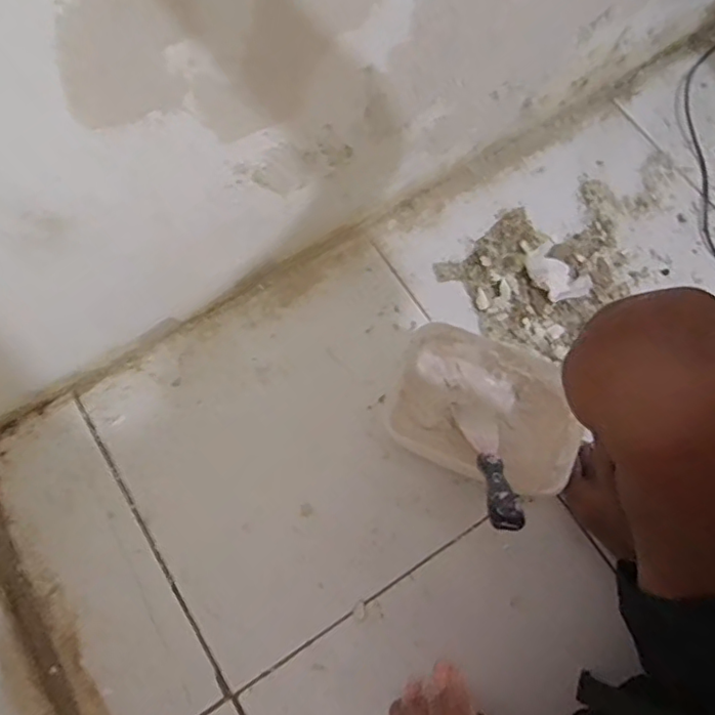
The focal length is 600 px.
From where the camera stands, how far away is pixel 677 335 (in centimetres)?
30.4

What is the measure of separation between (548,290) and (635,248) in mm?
139

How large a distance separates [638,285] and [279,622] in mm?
579

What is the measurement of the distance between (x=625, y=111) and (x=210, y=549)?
2.550ft

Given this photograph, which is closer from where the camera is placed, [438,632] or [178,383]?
[438,632]

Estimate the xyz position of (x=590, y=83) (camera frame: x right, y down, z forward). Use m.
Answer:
(0.308, -0.362, 0.793)

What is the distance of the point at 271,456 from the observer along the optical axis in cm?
68.7

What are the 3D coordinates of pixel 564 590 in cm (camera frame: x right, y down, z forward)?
(21.7, 24.4, 62.8)

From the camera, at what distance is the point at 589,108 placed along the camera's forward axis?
0.823 metres

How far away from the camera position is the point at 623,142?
2.656 ft

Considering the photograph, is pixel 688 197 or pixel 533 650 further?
pixel 688 197

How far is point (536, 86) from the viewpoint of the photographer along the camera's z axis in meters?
0.717

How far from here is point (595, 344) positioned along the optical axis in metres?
0.332

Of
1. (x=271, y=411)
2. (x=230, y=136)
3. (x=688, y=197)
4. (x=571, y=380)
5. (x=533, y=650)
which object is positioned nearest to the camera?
(x=571, y=380)

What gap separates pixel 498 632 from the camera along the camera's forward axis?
2.043 feet

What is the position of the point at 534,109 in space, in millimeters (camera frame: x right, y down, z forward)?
(225, -317, 765)

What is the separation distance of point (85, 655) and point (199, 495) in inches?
7.63

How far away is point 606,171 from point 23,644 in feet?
2.900

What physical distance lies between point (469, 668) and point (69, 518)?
1.497ft

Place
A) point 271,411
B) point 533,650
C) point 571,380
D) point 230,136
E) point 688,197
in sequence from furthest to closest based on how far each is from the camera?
point 688,197, point 271,411, point 533,650, point 230,136, point 571,380

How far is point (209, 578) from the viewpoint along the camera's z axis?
64.7 cm

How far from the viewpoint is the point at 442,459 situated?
2.223 feet

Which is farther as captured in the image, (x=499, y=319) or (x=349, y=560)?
(x=499, y=319)
